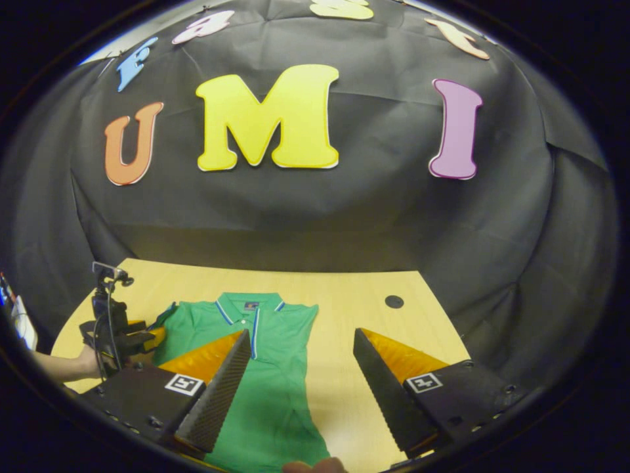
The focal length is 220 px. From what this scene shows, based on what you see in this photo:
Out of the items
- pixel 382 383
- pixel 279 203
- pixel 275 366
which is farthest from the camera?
pixel 279 203

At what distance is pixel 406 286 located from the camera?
60.2 centimetres

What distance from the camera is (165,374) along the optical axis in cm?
5.5

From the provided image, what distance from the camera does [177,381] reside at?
5.3 cm

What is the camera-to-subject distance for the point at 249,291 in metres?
0.560

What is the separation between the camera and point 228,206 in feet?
1.669

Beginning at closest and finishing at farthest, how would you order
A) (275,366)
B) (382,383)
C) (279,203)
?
(382,383), (275,366), (279,203)

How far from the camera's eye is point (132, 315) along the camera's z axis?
38.7 centimetres

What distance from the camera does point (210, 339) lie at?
38.0 cm

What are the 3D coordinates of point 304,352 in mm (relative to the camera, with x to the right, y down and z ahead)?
(-18, 277, 381)

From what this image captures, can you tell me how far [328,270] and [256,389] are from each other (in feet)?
1.480

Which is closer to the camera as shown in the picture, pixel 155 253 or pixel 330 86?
pixel 330 86

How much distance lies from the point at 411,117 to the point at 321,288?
0.571m

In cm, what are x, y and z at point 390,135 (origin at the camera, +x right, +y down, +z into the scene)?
(17.5, -26.0, 40.4)

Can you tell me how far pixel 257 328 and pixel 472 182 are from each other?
0.703m

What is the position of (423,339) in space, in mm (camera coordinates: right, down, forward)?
(267, 278, 399)

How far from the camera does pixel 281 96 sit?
375 mm

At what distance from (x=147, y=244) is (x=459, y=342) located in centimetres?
102.0

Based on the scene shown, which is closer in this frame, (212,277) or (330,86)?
(330,86)

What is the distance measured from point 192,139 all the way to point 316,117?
1.053 feet

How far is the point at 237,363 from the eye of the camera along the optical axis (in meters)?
0.100

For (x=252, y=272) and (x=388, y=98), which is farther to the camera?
(x=252, y=272)

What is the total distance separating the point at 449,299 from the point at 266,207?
0.701 metres
